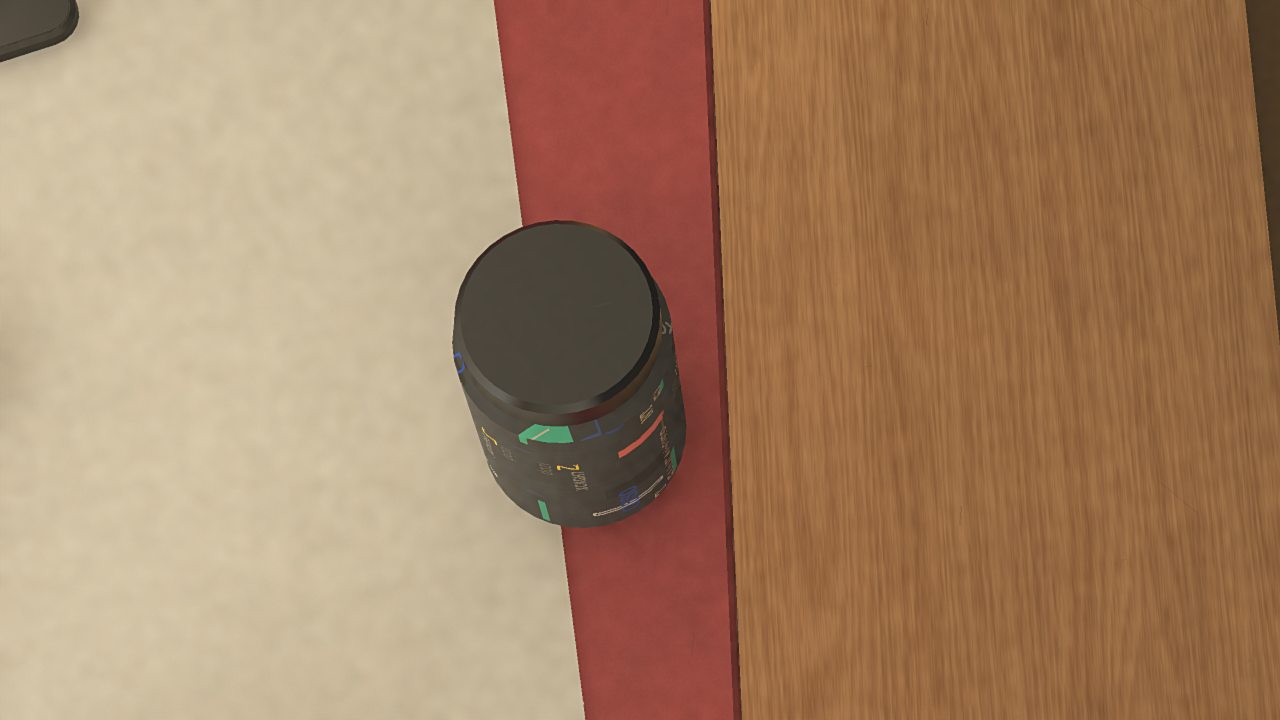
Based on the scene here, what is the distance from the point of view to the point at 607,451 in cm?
98.7

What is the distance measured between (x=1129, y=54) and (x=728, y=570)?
86.0cm

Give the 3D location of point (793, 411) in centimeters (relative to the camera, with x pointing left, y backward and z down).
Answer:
(-8.0, -179.1, 2.7)

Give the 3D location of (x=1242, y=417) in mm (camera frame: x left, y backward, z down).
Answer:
(-311, -1775, 30)

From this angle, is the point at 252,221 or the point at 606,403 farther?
the point at 252,221

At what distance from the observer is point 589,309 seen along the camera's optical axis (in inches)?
37.95

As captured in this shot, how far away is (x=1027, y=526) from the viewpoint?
1763mm

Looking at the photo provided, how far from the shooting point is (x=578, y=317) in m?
0.963

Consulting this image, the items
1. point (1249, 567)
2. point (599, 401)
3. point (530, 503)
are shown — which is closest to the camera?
point (599, 401)

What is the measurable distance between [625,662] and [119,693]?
0.155 metres

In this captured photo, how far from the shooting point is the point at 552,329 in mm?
962

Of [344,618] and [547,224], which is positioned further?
[344,618]

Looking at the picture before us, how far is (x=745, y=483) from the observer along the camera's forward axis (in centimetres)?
178.0

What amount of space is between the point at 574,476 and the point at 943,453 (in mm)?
796

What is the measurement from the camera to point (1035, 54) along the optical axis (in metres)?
1.850

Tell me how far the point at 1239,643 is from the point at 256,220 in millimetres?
789

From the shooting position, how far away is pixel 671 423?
1017 millimetres
